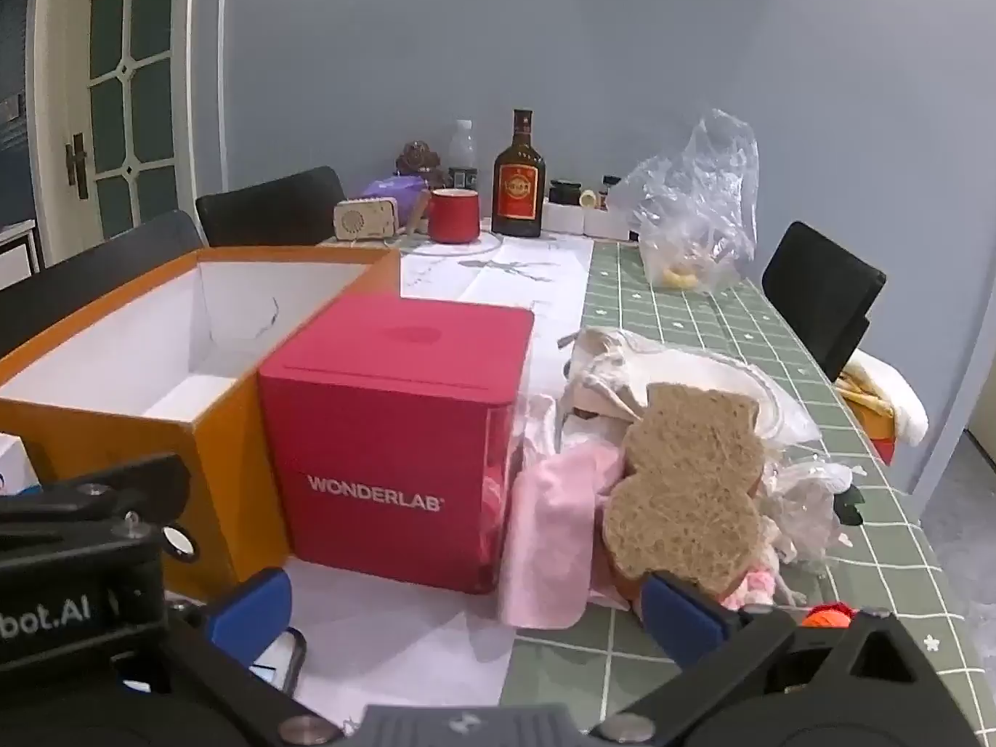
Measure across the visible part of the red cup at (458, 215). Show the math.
Real size ≈ 8.6 cm
Edge pixels: (428, 215), (479, 215)
Size in the image = 479 - 428 = 51 px
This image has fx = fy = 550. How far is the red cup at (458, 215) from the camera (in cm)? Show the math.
Distance = focal length · real size / size in the image = 550 · 8.6 / 51 = 92.7 cm
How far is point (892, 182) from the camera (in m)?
0.838
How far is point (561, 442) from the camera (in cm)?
33.4
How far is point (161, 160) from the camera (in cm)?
131.3
